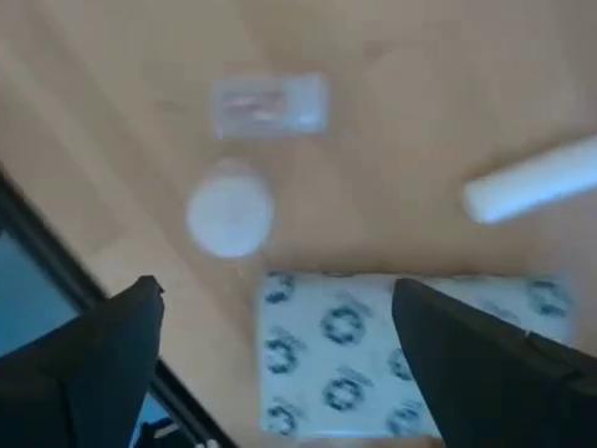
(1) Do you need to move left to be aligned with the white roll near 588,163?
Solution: No
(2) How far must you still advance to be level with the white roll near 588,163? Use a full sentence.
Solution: Only counting the approach direction, the white roll near 588,163 is forward of the fingertip plane by 113 millimetres.
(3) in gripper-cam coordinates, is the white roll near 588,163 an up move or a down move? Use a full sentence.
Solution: Aiming the end effector at the white roll near 588,163 requires, in the camera image, a move up.
